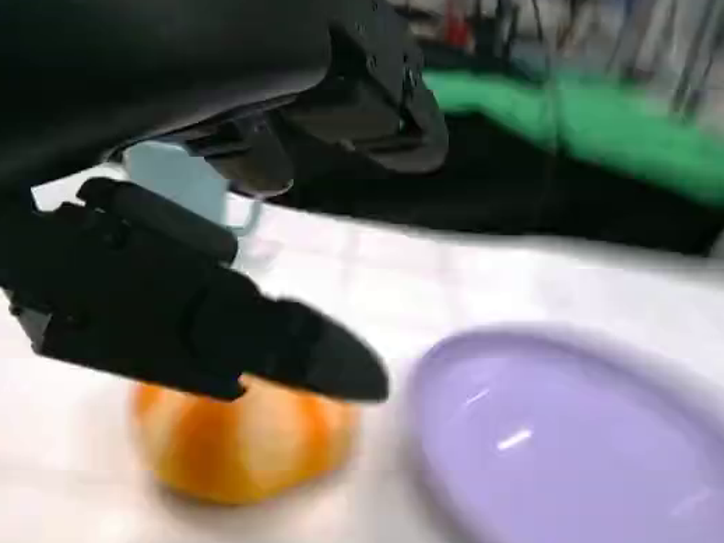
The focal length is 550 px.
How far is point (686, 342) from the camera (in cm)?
43.6
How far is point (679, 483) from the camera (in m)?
0.276
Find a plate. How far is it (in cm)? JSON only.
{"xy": [584, 447], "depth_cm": 29.3}
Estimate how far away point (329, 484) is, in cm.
25.6
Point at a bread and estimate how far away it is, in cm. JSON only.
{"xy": [241, 441], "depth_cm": 23.2}
